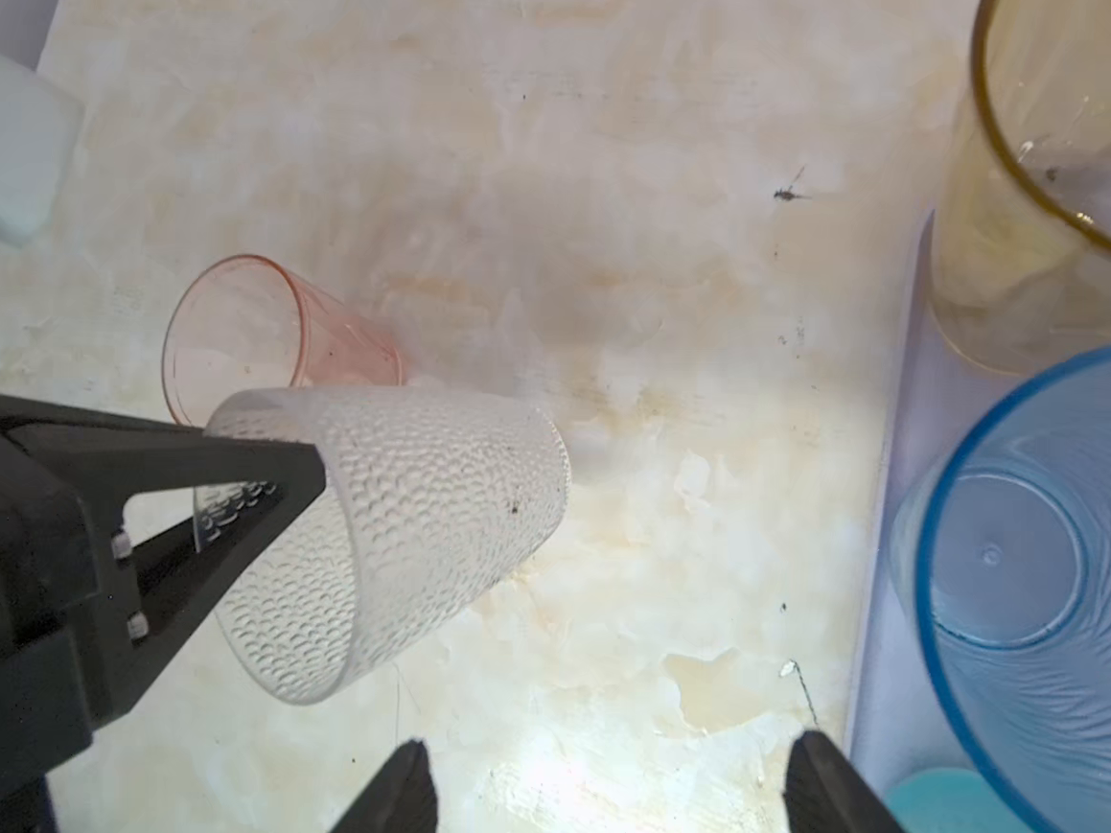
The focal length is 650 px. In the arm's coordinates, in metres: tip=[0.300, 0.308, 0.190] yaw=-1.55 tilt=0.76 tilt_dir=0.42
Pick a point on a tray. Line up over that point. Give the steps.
Tray: at (876, 554)
Where the gripper would land: (754, 636)
Gap right in the picture: about 0.047 m
Gap up in the picture: about 0.029 m
Picture right, in the arm's axes = (cos(yaw), sin(yaw)) = (cos(-1.55), sin(-1.55)) = (0.021, -1.000)
Picture up, in the arm's axes = (-sin(yaw), cos(yaw)) = (1.000, 0.021)
Move = gap right * picture right + gap up * picture up = 0.047 * (0.021, -1.000) + 0.029 * (1.000, 0.021) = (0.030, -0.046) m
Goal = tip + move = (0.300, 0.308) + (0.030, -0.046) = (0.330, 0.262) m
Distance to move = sqrt(0.030^2 + (-0.046)^2) = 0.055 m
Lined up already (within 0.02 m)? 0.055 >= 0.02, so no
